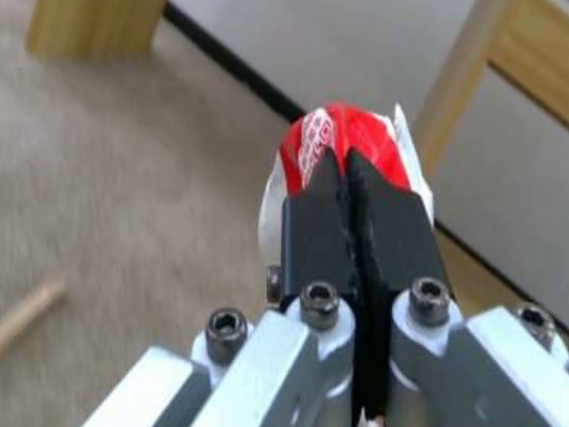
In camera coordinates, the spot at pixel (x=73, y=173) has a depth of 73 cm.
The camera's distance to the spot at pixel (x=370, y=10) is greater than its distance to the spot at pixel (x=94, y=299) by 78 cm.
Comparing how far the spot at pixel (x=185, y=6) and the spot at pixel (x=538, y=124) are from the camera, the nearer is the spot at pixel (x=538, y=124).
